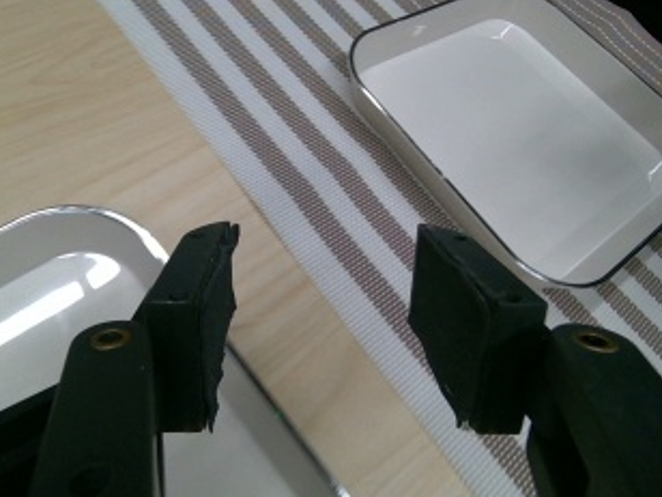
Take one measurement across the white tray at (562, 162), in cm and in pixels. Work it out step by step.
Actual span ≈ 15.9 cm
Edges: (414, 14), (642, 242)
Apparent span = √((642 - 414)² + (242 - 14)²) = 322 px
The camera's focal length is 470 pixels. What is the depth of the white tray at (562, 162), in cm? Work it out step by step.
Depth = focal length × actual span / apparent span = 470 × 15.9 / 322 = 23.2 cm
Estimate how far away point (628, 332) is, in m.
0.196
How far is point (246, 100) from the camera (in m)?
0.216
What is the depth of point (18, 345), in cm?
14.6
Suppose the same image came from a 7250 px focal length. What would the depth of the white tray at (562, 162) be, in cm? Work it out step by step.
Depth = focal length × actual span / apparent span = 7250 × 15.9 / 322 = 358.0 cm
